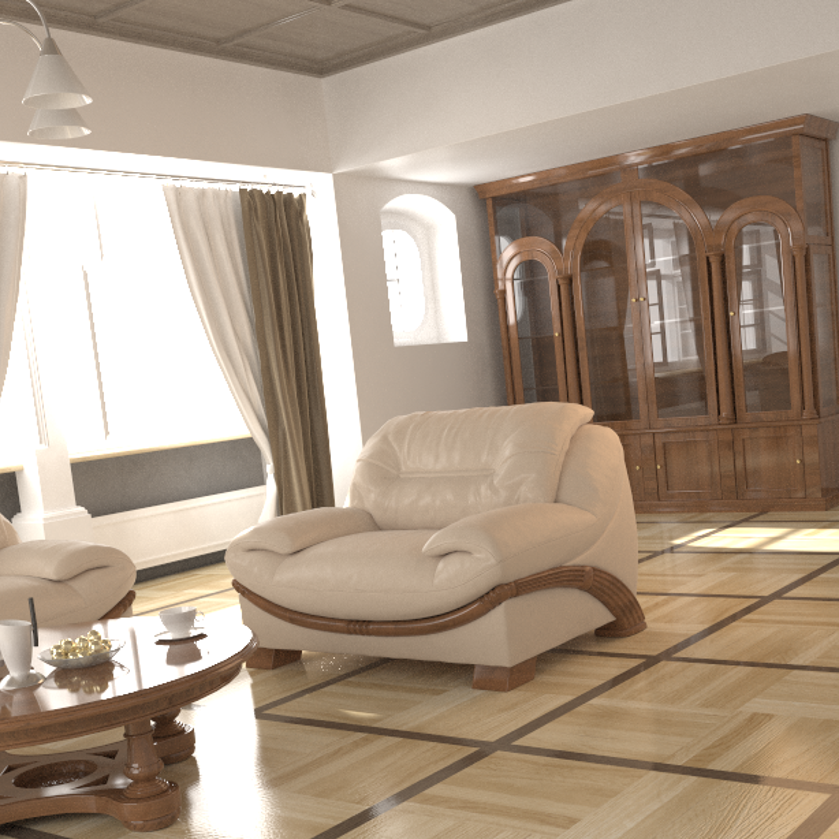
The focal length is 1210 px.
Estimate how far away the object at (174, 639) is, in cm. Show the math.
Edge pixels: (154, 639), (206, 632)
Physical span ≈ 14.9 cm
Apparent span = √((206 - 154)² + (639 - 632)²) = 52 px
Distance from the camera = focal length · physical span / apparent span = 1210 · 14.9 / 52 = 346.7 cm
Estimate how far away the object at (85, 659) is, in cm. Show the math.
Edge pixels: (38, 658), (123, 646)
Physical span ≈ 22.6 cm
Apparent span = √((123 - 38)² + (658 - 646)²) = 86 px
Distance from the camera = focal length · physical span / apparent span = 1210 · 22.6 / 86 = 318.0 cm
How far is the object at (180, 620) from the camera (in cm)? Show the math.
Edge pixels: (159, 613), (197, 613)
Physical span ≈ 10.6 cm
Apparent span = 197 - 159 = 38 px
Distance from the camera = focal length · physical span / apparent span = 1210 · 10.6 / 38 = 337.5 cm
